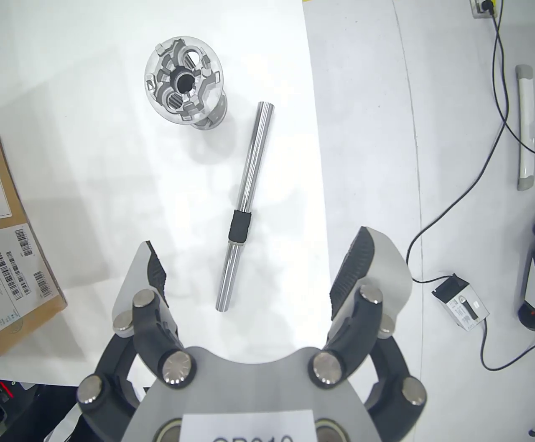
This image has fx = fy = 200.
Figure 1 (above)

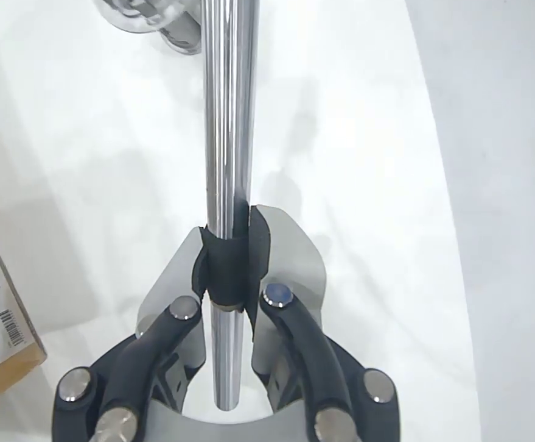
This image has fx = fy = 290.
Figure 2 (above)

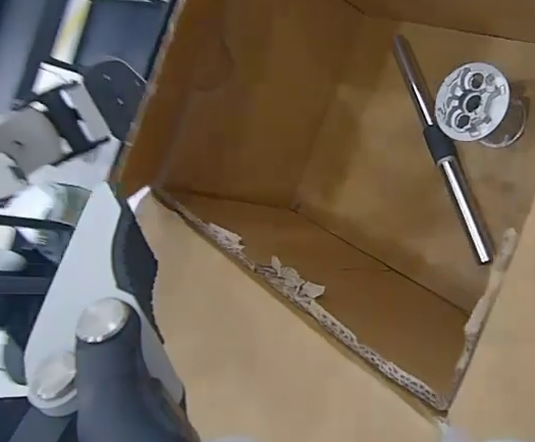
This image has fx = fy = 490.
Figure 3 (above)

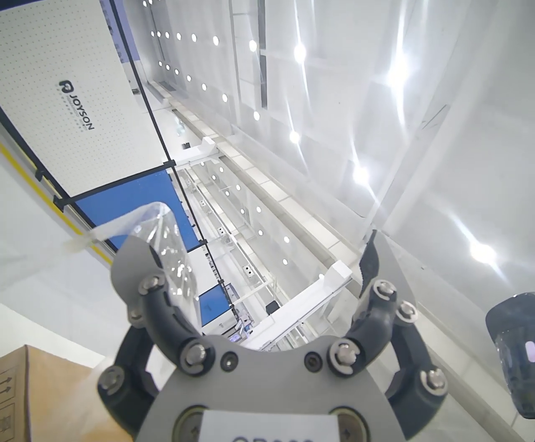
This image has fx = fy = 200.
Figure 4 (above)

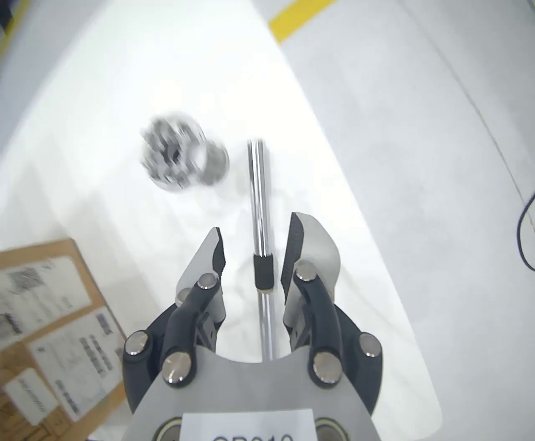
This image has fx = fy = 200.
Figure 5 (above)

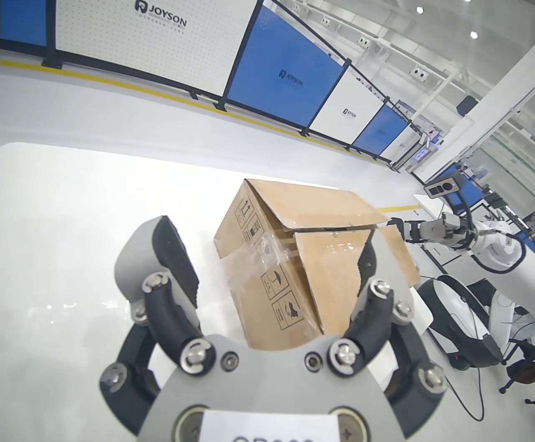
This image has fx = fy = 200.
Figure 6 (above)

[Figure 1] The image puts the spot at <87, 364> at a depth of 27.3 cm.
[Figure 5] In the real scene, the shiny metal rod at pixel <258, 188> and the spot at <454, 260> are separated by 73.4 cm, point to point.
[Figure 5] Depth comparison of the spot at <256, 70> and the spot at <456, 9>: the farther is the spot at <456, 9>.
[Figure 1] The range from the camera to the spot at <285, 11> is 17.9 cm.
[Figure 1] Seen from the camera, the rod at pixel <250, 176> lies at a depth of 20.7 cm.
